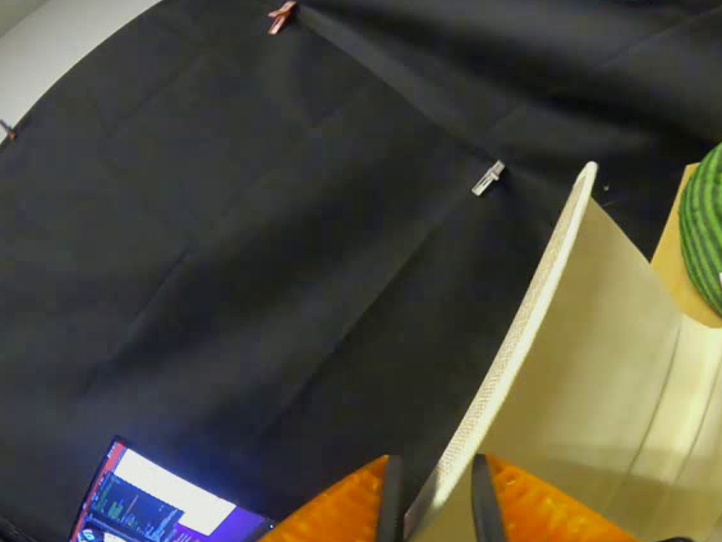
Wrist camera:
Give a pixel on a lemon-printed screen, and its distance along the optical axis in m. I can't see the lemon-printed screen here.
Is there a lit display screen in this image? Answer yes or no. yes
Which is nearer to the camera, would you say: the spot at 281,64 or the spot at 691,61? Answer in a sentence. The spot at 691,61 is in front.
